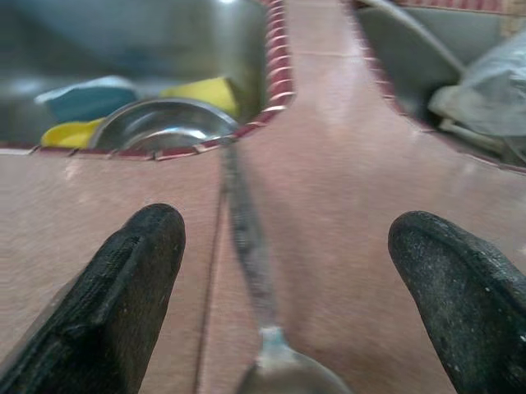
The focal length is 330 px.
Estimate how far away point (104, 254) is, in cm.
6.9
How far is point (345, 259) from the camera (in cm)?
12.9
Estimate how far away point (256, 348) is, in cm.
10.4
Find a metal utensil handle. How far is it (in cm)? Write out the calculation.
Position in the image: (249, 238)
Endpoints: (233, 238), (261, 231)
Apparent span = √((261 − 233)² + (238 − 231)²) = 29 px
Real span ≈ 1.2 cm
Distance = focal length × real span / apparent span = 330 × 1.2 / 29 = 13.7 cm
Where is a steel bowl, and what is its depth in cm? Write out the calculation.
Position in the image: (158, 123)
Endpoints: (100, 124), (237, 124)
Apparent span = 237 − 100 = 137 px
Real span ≈ 12.0 cm
Distance = focal length × real span / apparent span = 330 × 12.0 / 137 = 28.9 cm
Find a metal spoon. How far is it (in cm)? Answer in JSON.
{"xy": [282, 371], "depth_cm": 9.7}
